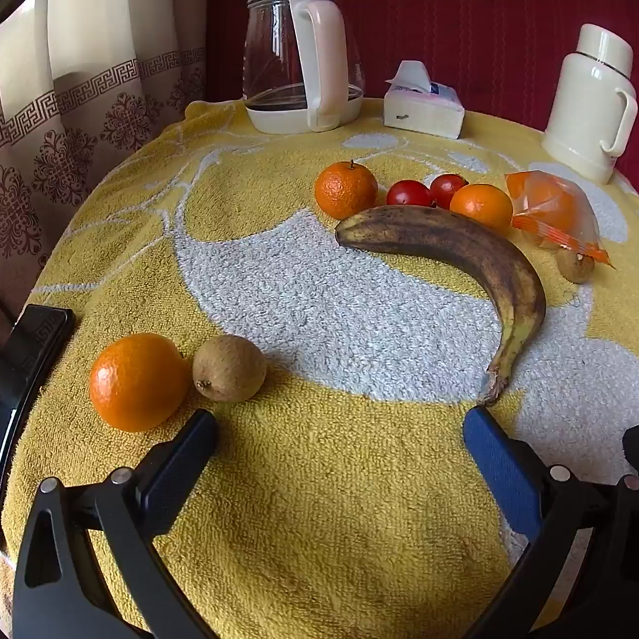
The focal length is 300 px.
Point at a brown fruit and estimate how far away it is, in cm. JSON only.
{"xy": [229, 367], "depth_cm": 10.1}
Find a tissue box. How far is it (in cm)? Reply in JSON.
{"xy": [420, 105], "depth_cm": 26.8}
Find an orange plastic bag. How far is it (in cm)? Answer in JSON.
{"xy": [554, 209], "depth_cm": 14.1}
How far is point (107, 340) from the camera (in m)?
0.13
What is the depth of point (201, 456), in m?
0.09
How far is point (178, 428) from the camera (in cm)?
10.7
